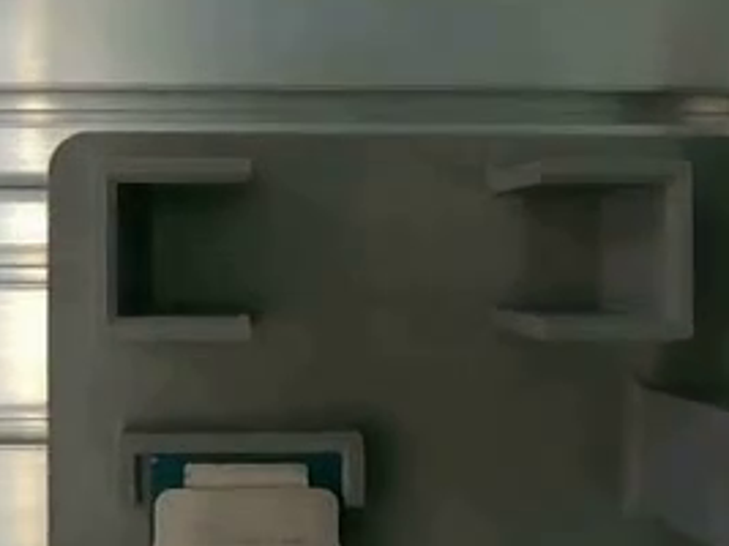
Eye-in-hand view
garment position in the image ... Not in view
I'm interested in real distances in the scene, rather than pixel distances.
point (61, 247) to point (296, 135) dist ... 63 mm
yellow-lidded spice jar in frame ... Nope
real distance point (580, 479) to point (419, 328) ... 55 mm
